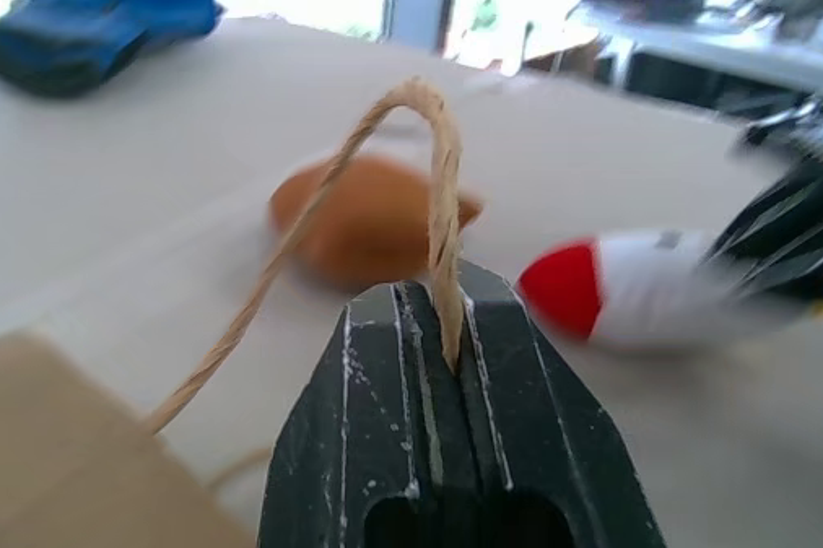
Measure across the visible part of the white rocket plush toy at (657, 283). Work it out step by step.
Physical size ~ 4.9 cm
Edge pixels: (657, 231), (657, 352)
Size in the image = 352 - 231 = 121 px
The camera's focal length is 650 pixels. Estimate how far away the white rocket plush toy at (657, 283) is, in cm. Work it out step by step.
Distance from the camera = focal length * physical size / size in the image = 650 * 4.9 / 121 = 26.3 cm
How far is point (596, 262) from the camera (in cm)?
26.3
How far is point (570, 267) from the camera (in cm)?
26.9
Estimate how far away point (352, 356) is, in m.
0.07
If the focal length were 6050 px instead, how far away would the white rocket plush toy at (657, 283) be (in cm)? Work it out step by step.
Distance from the camera = focal length * physical size / size in the image = 6050 * 4.9 / 121 = 245.0 cm
